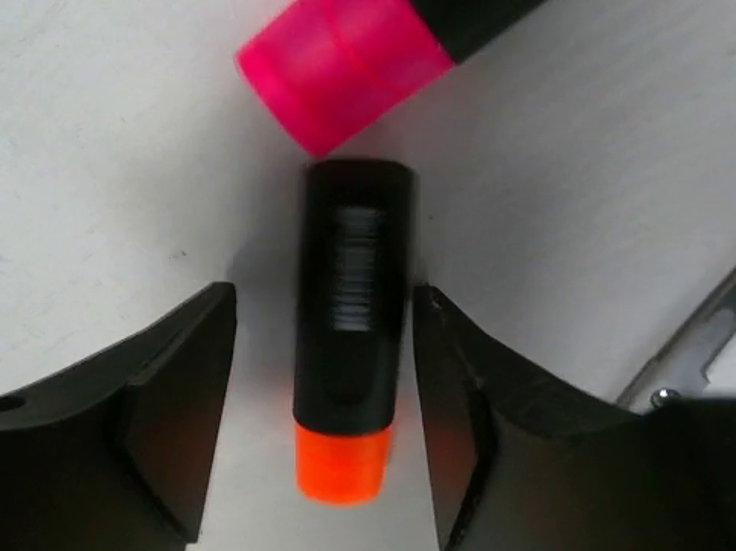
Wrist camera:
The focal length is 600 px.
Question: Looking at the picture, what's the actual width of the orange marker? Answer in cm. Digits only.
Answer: 2.5

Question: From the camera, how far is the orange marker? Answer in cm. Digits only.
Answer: 13.5

